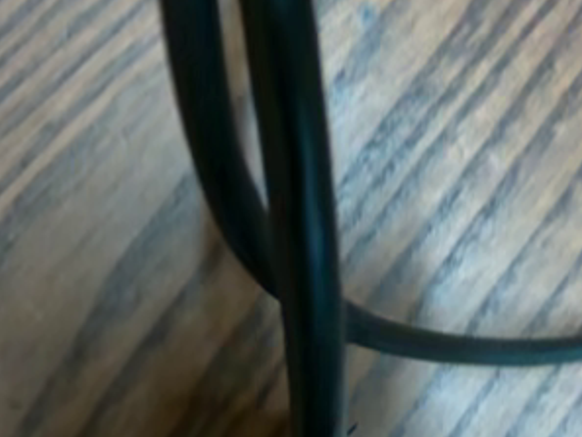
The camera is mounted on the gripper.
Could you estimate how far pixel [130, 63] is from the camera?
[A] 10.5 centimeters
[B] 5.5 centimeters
[A]
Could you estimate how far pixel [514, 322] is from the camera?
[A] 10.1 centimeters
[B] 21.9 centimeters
[A]
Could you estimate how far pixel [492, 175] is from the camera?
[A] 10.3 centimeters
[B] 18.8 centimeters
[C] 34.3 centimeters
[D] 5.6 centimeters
[A]
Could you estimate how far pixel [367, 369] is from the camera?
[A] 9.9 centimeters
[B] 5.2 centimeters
[A]
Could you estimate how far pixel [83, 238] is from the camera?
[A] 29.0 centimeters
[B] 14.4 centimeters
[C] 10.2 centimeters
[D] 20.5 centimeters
[C]
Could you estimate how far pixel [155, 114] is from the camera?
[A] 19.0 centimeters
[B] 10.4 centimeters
[B]
